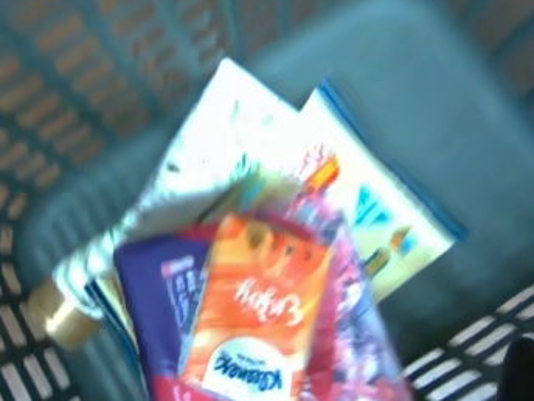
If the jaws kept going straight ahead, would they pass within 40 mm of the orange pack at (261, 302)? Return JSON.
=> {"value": false}
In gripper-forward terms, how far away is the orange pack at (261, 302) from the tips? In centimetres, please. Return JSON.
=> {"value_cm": 10.7}
